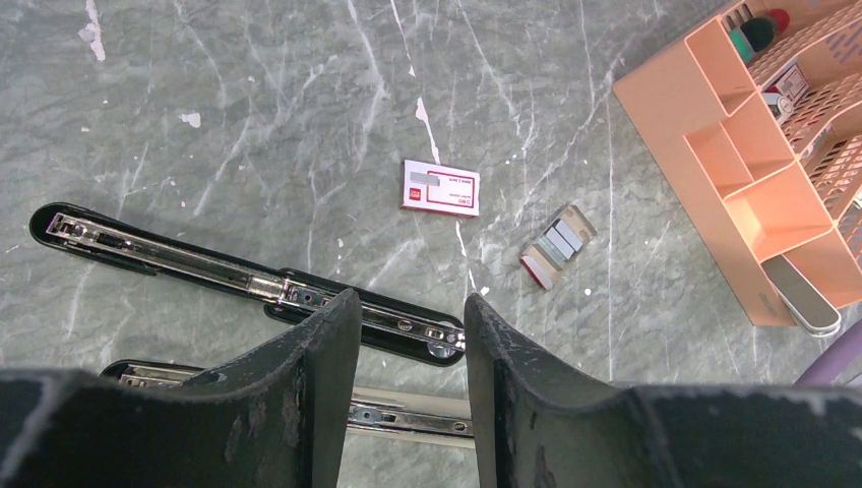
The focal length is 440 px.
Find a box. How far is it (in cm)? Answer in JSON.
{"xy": [441, 188], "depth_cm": 36.4}
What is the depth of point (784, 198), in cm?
45.7
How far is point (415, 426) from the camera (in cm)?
33.1
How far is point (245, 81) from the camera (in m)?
0.33
